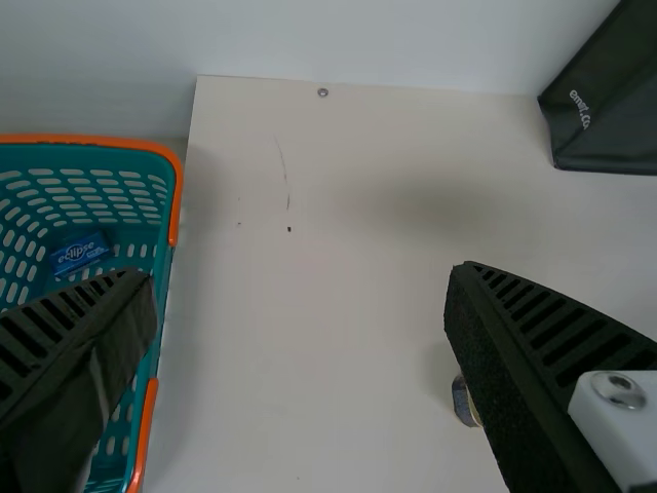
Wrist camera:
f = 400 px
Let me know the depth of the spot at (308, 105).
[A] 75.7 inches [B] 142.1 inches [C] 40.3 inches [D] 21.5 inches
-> D
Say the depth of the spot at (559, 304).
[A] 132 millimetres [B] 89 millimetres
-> B
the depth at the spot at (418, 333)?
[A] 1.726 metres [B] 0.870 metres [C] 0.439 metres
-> C
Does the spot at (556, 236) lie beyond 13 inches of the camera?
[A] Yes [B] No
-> A
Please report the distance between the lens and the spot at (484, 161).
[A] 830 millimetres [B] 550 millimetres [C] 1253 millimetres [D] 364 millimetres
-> B
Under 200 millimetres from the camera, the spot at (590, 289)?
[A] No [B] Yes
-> A
